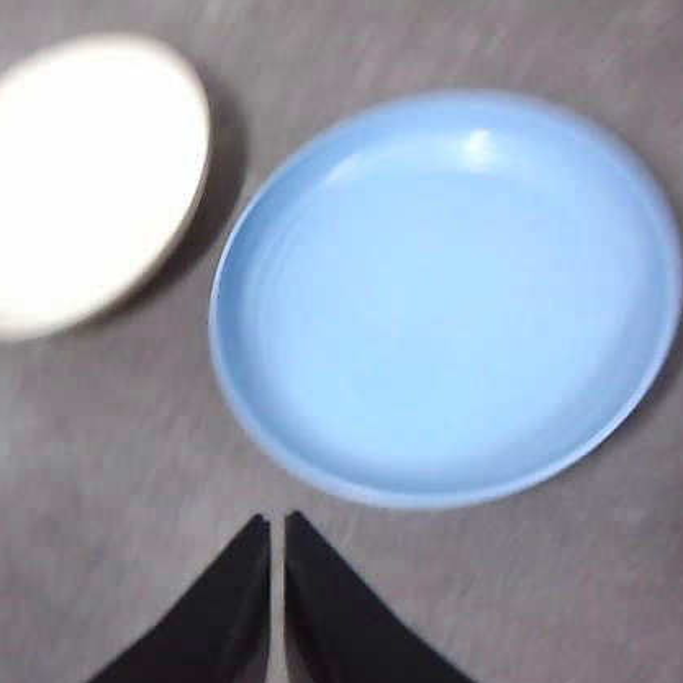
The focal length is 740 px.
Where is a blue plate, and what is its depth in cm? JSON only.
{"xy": [447, 302], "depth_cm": 33.9}
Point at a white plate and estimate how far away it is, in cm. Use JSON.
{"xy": [58, 190], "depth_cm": 45.2}
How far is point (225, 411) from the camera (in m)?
0.363
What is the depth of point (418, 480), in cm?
30.5
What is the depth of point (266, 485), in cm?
34.1
